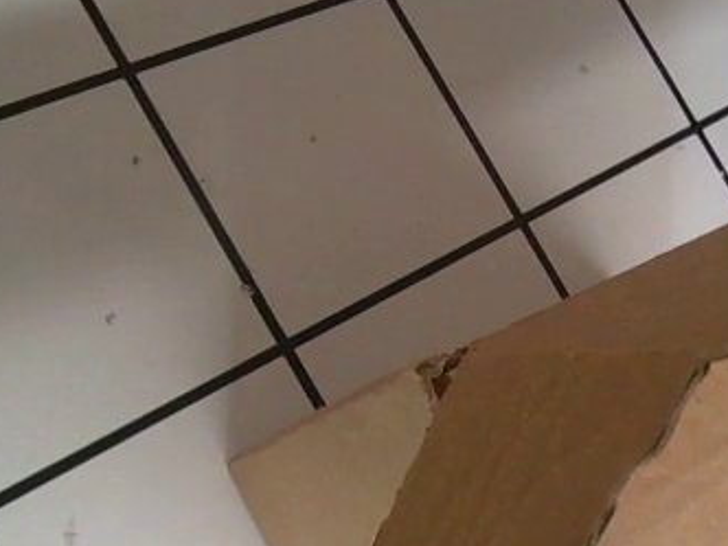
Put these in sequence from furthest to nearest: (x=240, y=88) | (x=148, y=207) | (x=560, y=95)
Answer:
(x=560, y=95), (x=240, y=88), (x=148, y=207)

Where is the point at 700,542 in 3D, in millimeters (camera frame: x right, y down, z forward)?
(50, 40, 122)

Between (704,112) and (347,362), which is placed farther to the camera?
(704,112)

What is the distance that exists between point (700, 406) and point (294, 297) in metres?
0.167

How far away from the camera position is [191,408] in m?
0.257

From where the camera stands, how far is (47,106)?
27.1cm

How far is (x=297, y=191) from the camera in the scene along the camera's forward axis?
288 millimetres

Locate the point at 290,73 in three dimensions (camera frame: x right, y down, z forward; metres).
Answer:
(-0.024, -0.067, 0.300)

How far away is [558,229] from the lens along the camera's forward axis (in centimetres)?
31.6

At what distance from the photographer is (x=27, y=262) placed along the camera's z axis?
0.256 meters

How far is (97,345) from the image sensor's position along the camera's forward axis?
255mm

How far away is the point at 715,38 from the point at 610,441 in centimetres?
33.9

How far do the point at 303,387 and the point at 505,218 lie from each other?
9.7cm

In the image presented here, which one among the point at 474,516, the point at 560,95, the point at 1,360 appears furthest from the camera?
the point at 560,95

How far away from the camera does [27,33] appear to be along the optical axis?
0.276m

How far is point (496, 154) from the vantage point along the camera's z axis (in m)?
0.317

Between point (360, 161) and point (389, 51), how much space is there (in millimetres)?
46

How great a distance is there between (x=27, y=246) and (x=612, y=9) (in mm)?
244

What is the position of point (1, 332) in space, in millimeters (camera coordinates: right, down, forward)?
(-100, 17, 248)

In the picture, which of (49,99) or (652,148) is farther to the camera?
(652,148)

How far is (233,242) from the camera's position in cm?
27.7
